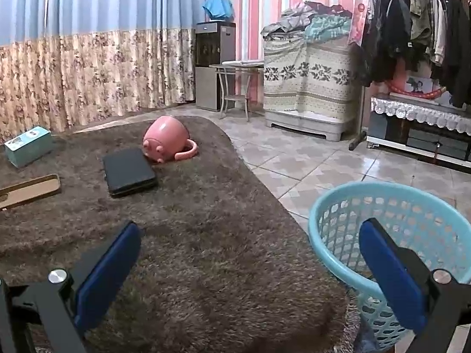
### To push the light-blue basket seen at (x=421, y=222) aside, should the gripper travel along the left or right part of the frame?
Right.

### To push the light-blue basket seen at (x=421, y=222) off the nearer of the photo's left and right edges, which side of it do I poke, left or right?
Left.

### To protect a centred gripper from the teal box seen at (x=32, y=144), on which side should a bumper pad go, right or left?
Left.

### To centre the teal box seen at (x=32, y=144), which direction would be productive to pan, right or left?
Left.

